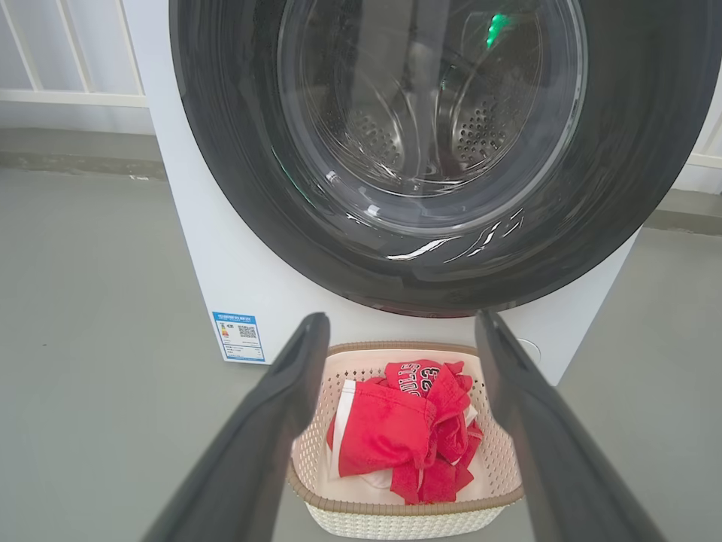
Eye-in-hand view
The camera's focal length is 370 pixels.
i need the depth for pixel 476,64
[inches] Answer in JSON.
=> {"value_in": 15.1}
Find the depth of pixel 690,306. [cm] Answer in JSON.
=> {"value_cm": 83.8}
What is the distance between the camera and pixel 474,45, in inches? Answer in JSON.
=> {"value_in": 14.7}
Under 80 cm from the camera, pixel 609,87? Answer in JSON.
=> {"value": true}
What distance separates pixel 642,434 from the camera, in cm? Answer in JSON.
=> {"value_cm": 54.1}
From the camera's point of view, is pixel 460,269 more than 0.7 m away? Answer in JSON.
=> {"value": false}
